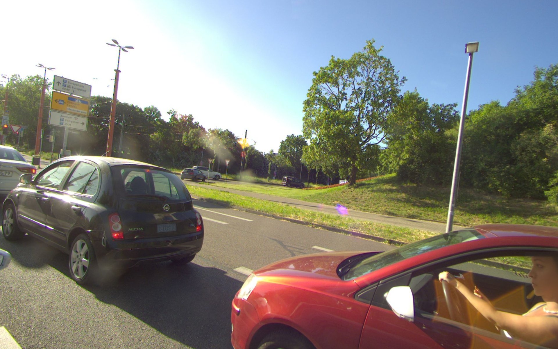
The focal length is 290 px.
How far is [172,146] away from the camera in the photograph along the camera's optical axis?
74.2m

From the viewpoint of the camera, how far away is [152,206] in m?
3.75

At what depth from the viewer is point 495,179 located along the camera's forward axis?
1704 centimetres

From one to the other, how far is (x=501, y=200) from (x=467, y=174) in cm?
285

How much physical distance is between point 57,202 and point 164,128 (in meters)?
75.4

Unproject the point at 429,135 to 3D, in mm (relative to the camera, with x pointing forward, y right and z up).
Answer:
(20193, 10530, 3156)

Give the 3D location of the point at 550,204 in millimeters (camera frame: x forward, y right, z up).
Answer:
(15207, 14353, -1099)

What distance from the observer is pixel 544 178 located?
15.8 meters

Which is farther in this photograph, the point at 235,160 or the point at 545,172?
the point at 235,160

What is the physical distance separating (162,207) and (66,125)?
21.4 meters

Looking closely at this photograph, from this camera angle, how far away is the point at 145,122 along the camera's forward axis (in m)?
66.1

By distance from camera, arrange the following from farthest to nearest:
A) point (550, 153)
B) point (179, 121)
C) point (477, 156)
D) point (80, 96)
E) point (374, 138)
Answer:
point (179, 121), point (374, 138), point (80, 96), point (477, 156), point (550, 153)

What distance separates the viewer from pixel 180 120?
7552 centimetres

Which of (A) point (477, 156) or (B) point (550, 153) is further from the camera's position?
(A) point (477, 156)

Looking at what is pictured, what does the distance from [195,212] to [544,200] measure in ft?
64.0

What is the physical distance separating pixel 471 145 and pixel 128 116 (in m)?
64.8

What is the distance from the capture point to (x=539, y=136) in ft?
54.2

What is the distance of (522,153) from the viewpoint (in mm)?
17004

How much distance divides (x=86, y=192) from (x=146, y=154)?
7207 cm

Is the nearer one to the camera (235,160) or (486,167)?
(486,167)

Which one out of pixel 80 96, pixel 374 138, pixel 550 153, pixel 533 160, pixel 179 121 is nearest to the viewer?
pixel 550 153

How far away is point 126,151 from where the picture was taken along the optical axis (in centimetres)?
6779

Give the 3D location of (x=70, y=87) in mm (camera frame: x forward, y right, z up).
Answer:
(19985, -14608, 6381)
